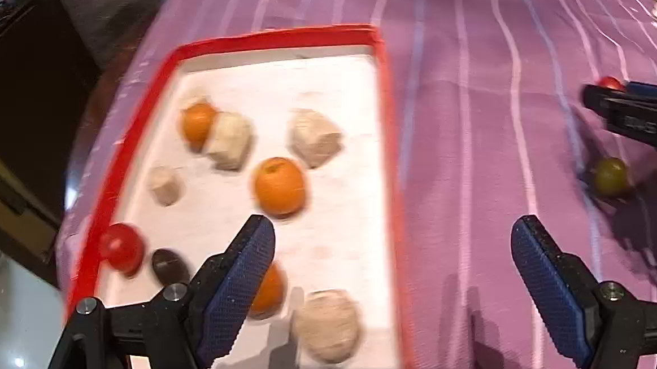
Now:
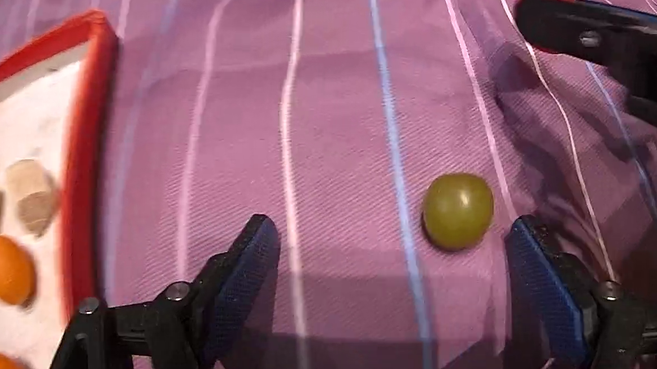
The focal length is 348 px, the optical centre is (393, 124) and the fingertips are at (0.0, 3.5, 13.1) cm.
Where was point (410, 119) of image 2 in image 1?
[583, 137]
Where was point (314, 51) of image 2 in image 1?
[526, 89]
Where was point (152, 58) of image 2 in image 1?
[413, 71]
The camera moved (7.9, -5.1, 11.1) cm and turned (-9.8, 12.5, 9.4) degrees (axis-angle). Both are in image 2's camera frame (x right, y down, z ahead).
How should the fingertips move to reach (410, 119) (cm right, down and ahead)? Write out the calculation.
Match in image 1: (583, 137)
Lens distortion: too large to triangulate
Depth ≈ 15.1 cm
Right of the camera = (x - centre x) · depth / focal length = (410 - 393) · 15.1 / 348 = 0.7 cm
Down from the camera = (y - centre y) · depth / focal length = (119 - 124) · 15.1 / 348 = -0.2 cm
From the fingertips = (right, down, depth) - fingertips = (0.7, -0.2, 15.1) - (0.0, 3.5, 13.1) = (0.7, -3.7, 2.0) cm
Between the fingers? no
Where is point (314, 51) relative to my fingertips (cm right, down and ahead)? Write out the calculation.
Match in image 1: (526, 89)
Lens distortion: too large to triangulate
Depth ≈ 16.7 cm
Right of the camera ≈ -3.9 cm
Down from the camera ≈ -3.7 cm
From the fingertips = (right, down, depth) - fingertips = (-3.9, -3.7, 16.7) - (0.0, 3.5, 13.1) = (-3.9, -7.2, 3.6) cm
Between the fingers? no
